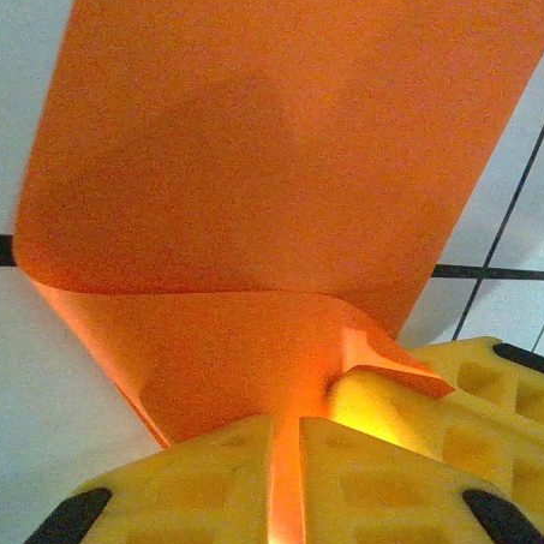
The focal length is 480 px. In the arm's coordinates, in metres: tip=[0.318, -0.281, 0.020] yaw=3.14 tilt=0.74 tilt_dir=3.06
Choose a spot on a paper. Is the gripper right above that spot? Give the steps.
Paper: at (280, 154)
Going straight down, the gripper lands at: (253, 410)
Gap right in the picture ≈ 0.006 m
Gap up in the picture ≈ 0.054 m
Picture right, in the arm's axes = (cos(yaw), sin(yaw)) = (cos(3.14), sin(3.14)) = (-1.000, 0.002)
Picture up, in the arm's axes = (-sin(yaw), cos(yaw)) = (-0.002, -1.000)
Move = gap right × picture right + gap up × picture up = 0.006 × (-1.000, 0.002) + 0.054 × (-0.002, -1.000) = (-0.006, -0.054) m
Goal = tip + move = (0.318, -0.281) + (-0.006, -0.054) = (0.312, -0.335) m
Length of the move = √((-0.006)² + (-0.054)²) = 0.054 m
Lined up (within 0.02 m)? 0.054 ≥ 0.02, so no
